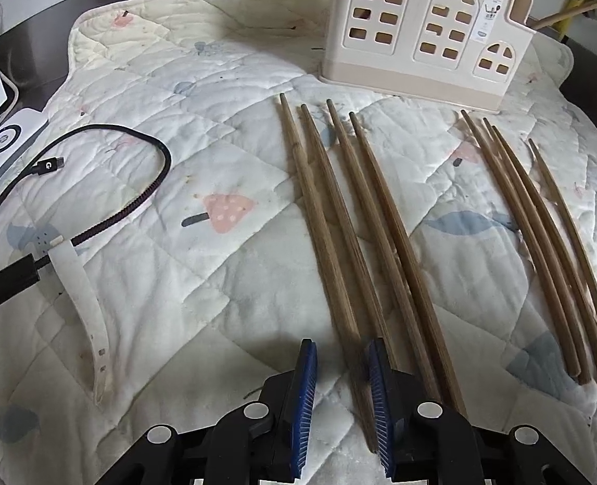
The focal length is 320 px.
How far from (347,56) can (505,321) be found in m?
0.239

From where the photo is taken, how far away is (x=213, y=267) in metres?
0.146

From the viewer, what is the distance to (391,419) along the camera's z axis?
6.9 centimetres

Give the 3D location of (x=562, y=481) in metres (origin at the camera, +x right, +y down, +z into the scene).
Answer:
(0.054, 0.050, 0.035)

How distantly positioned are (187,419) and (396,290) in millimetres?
107

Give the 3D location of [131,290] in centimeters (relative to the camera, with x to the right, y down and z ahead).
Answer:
(-7.9, 2.1, 13.6)

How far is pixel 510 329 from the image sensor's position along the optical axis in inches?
5.18

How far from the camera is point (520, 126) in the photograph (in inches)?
10.30

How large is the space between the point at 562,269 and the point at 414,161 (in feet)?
0.409

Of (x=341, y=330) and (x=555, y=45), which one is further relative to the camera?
(x=555, y=45)

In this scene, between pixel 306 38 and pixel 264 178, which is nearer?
pixel 264 178

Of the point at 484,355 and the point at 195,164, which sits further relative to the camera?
the point at 195,164

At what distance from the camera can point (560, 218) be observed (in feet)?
0.597

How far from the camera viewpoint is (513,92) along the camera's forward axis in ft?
1.065

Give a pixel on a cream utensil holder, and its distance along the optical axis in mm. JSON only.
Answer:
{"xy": [424, 36], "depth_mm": 215}

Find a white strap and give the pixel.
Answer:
[81, 307]

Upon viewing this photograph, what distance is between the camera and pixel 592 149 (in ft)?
0.883

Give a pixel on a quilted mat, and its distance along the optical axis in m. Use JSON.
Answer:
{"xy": [195, 276], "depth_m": 0.142}

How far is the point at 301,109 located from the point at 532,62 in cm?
44.6

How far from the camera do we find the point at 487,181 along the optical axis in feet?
0.645
